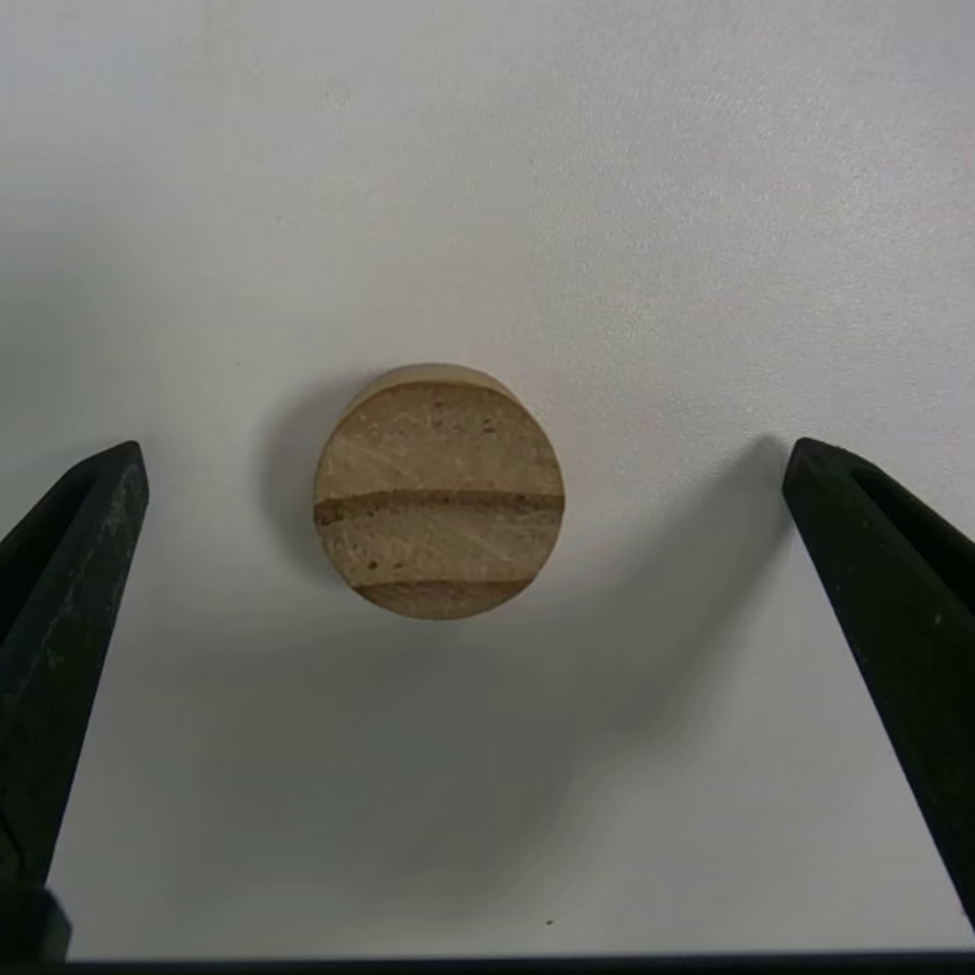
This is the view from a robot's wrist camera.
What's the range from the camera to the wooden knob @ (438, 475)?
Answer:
11.1 cm.
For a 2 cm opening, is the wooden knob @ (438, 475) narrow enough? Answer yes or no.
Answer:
No.
